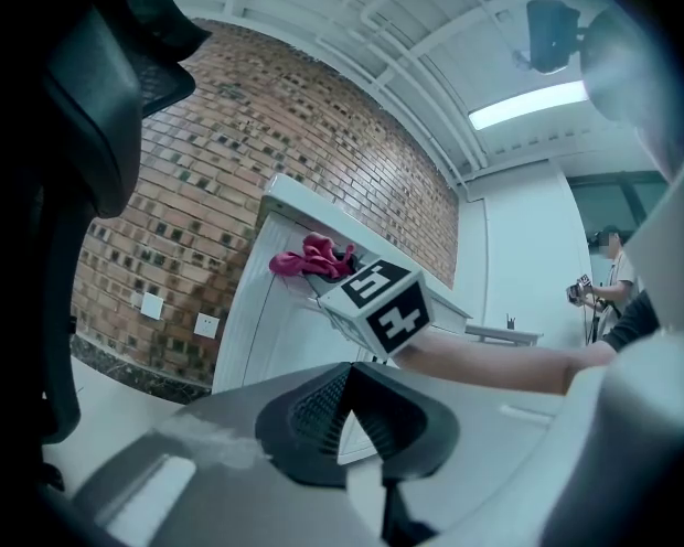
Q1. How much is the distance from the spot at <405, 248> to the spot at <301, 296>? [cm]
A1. 107 cm

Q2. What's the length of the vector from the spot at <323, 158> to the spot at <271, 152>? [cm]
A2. 29 cm

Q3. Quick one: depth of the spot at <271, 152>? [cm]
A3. 70 cm

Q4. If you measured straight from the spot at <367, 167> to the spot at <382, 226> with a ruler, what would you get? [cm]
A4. 43 cm

